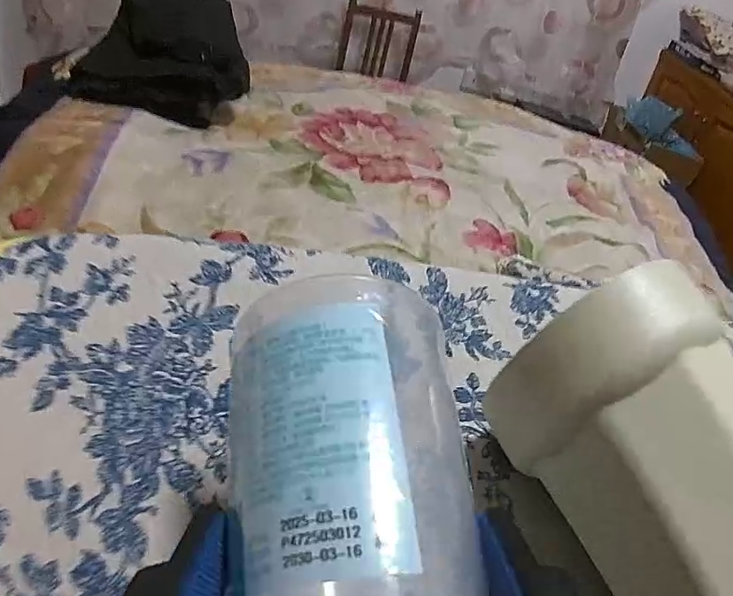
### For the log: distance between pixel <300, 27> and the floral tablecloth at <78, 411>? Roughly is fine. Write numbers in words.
One hundred eighty-two centimetres

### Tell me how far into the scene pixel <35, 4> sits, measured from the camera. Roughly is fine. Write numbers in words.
One hundred forty-six centimetres

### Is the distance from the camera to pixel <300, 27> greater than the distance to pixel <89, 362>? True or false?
True

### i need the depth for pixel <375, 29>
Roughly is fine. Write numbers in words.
One hundred seventy-three centimetres

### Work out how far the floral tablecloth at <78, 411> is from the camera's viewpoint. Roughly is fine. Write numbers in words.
Seventeen centimetres

